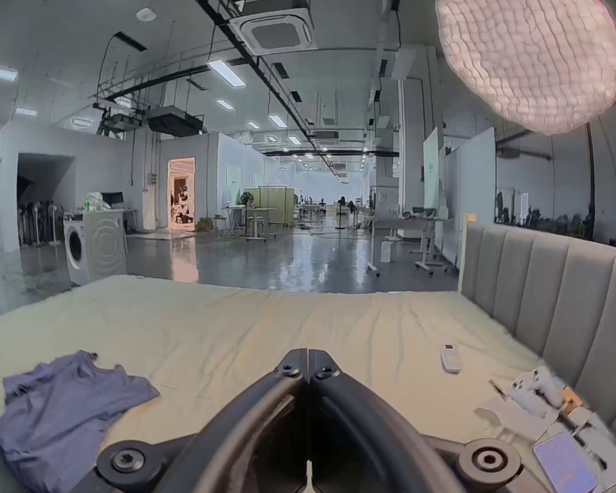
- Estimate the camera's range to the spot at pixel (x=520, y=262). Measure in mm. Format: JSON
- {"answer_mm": 666}
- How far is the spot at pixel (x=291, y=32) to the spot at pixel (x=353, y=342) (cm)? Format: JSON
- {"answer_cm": 379.0}
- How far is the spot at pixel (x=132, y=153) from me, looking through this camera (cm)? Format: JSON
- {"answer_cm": 670.5}
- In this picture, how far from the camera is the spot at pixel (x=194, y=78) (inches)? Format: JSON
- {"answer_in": 244.2}
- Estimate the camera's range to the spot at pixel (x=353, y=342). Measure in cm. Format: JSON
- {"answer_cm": 76.3}
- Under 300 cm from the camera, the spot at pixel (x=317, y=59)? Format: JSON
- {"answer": false}
